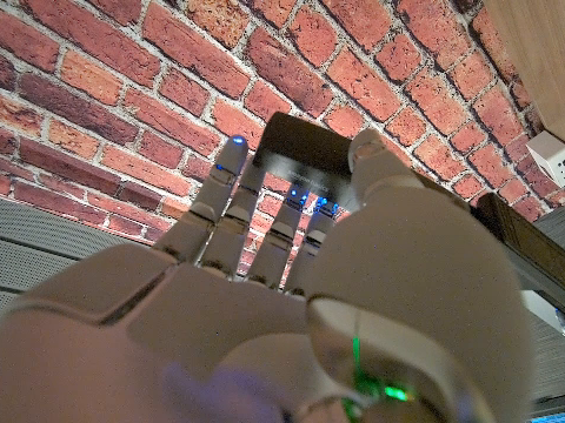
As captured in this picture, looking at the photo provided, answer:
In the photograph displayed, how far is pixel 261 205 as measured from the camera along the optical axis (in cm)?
70.3

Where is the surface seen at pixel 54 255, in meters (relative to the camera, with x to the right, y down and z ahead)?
(-1.059, 0.191, 1.199)

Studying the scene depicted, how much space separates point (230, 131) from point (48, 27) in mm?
310

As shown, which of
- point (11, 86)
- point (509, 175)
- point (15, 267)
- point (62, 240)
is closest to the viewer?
point (11, 86)

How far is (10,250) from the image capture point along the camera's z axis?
3.635ft

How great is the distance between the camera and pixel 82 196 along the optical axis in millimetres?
626

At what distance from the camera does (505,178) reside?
29.33 inches

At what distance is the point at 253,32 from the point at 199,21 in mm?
87

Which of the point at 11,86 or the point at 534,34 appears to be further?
the point at 11,86

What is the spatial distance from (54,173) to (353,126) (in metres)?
0.67

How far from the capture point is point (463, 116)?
1.964 feet

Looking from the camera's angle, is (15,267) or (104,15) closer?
(104,15)

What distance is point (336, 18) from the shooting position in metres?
0.45

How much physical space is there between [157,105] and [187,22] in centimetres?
14.9

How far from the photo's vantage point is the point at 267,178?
64.4cm

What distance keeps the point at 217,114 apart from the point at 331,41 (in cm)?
24.4

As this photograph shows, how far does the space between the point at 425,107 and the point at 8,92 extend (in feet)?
2.62

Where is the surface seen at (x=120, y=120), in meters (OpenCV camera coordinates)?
(-0.319, -0.165, 0.517)

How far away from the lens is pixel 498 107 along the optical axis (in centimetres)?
59.6

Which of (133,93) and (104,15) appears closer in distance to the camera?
(104,15)

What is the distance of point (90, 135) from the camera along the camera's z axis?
1.745 ft

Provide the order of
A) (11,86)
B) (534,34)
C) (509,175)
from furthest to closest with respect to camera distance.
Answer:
(509,175), (11,86), (534,34)

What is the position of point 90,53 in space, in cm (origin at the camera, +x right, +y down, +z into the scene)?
(-32.1, -24.3, 44.1)
